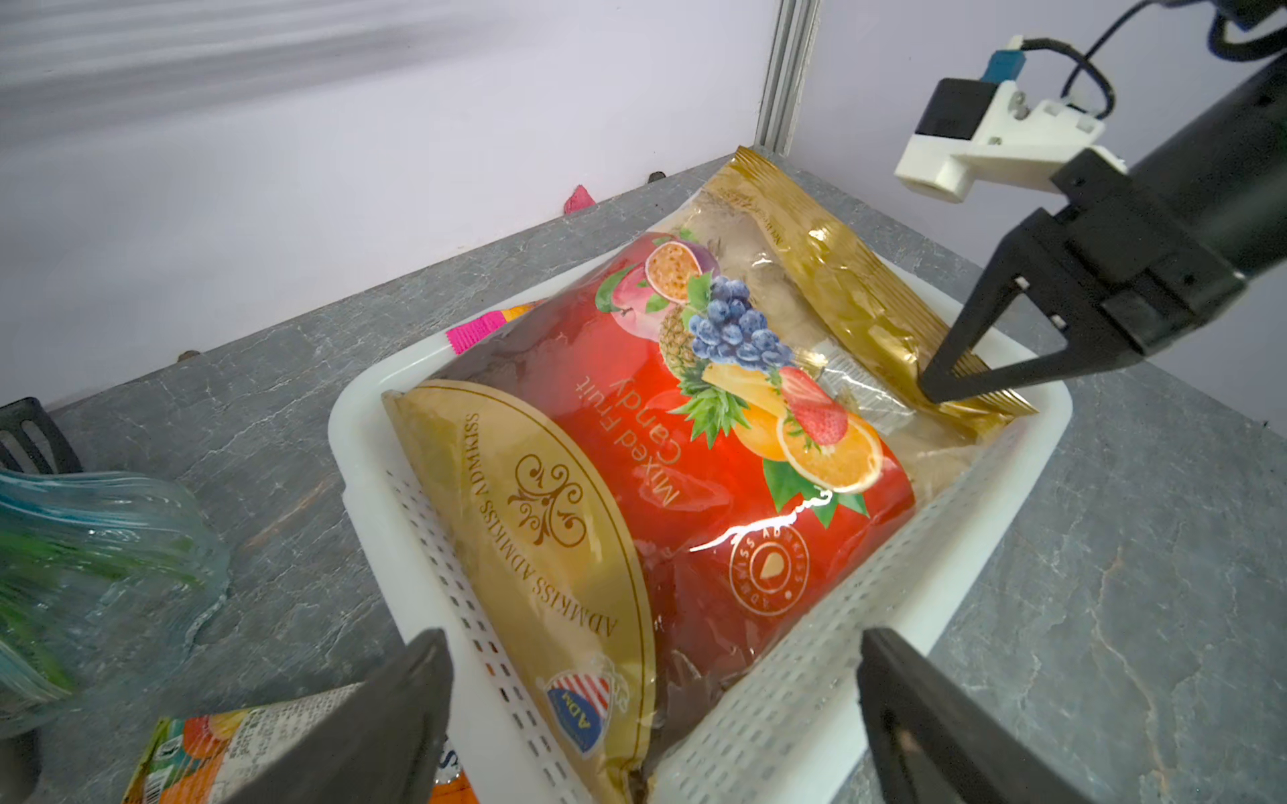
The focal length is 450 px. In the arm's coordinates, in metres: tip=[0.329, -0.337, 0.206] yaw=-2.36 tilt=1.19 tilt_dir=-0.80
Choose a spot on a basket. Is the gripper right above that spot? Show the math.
Basket: pixel (772, 717)
Spot straight below the gripper: (639, 718)
Error right in the image ≈ 0.055 m
Error up in the image ≈ 0.004 m
Image right, in the arm's axes = (cos(yaw), sin(yaw)) = (cos(-2.36), sin(-2.36)) = (-0.710, -0.704)
Image up, in the arm's axes = (-sin(yaw), cos(yaw)) = (0.704, -0.710)
Move = error right * image right + error up * image up = 0.055 * (-0.710, -0.704) + 0.004 * (0.704, -0.710) = (-0.036, -0.042) m
Goal = tip + move = (0.329, -0.337) + (-0.036, -0.042) = (0.293, -0.379) m
Distance to move = sqrt((-0.036)^2 + (-0.042)^2) = 0.055 m
Lined up (within 0.02 m)? 0.055 >= 0.02, so no
